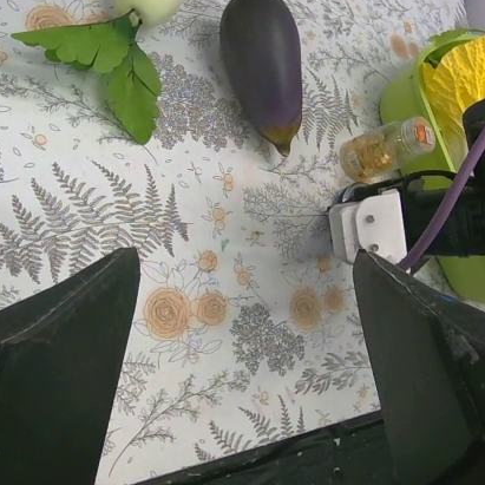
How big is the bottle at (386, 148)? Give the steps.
Physical span ≈ 10.3 cm
Edge pixels: (342, 167), (432, 130)
Apparent span = √((432 − 342)² + (167 − 130)²) = 97 px
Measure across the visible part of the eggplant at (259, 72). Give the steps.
Physical span ≈ 6.8 cm
Edge pixels: (228, 74), (301, 71)
Apparent span = √((301 − 228)² + (74 − 71)²) = 73 px
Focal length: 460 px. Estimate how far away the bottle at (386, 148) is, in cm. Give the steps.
Distance = focal length × physical span / apparent span = 460 × 10.3 / 97 = 48.8 cm
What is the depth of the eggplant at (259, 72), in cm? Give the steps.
Distance = focal length × physical span / apparent span = 460 × 6.8 / 73 = 42.8 cm
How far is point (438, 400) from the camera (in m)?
0.08
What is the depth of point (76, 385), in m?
0.10
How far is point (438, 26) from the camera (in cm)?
76.8
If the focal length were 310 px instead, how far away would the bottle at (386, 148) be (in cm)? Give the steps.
Distance = focal length × physical span / apparent span = 310 × 10.3 / 97 = 32.9 cm
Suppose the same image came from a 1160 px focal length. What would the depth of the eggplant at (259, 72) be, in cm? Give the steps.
Distance = focal length × physical span / apparent span = 1160 × 6.8 / 73 = 108.1 cm
